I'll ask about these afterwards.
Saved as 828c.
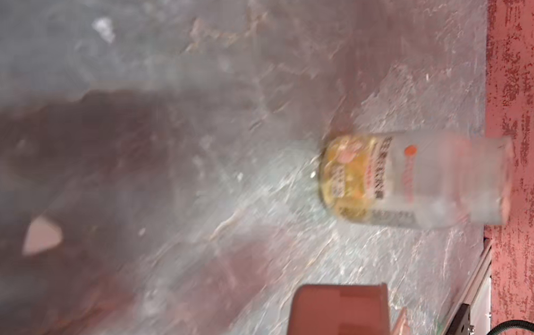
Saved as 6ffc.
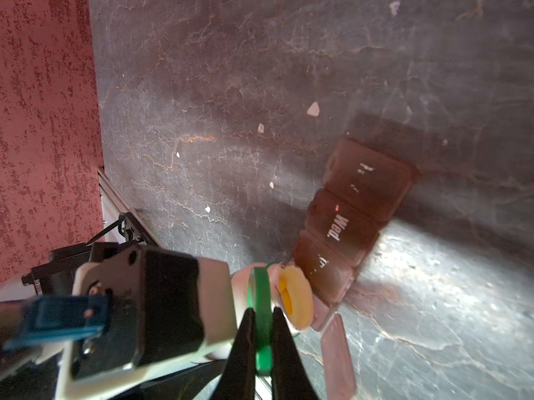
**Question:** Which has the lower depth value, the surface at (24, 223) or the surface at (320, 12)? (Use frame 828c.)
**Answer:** surface at (24, 223)

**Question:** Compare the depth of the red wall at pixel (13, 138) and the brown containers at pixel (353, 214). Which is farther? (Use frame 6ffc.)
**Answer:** red wall

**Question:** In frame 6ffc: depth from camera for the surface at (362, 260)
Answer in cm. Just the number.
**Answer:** 13

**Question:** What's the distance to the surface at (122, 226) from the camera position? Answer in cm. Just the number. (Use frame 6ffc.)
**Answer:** 46

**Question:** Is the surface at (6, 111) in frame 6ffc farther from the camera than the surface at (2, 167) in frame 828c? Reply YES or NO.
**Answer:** YES

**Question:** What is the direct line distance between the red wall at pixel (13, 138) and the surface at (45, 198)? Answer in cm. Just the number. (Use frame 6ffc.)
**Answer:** 13

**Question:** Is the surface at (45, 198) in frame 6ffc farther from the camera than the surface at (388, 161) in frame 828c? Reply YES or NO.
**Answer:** YES

